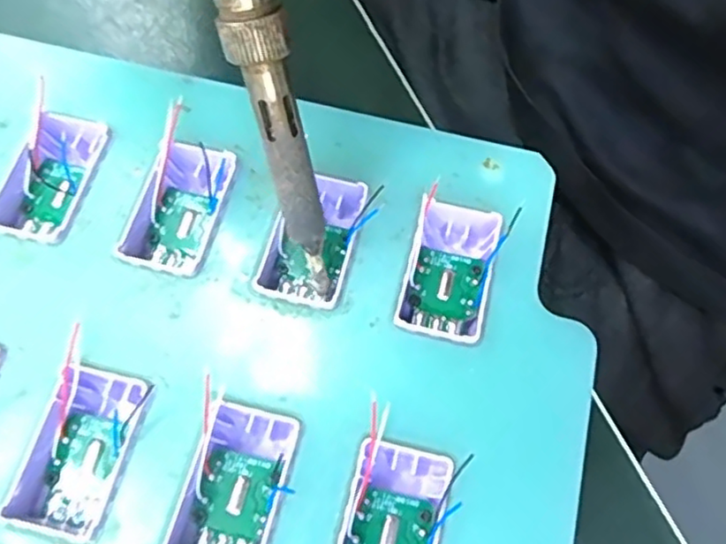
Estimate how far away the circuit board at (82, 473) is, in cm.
13.6
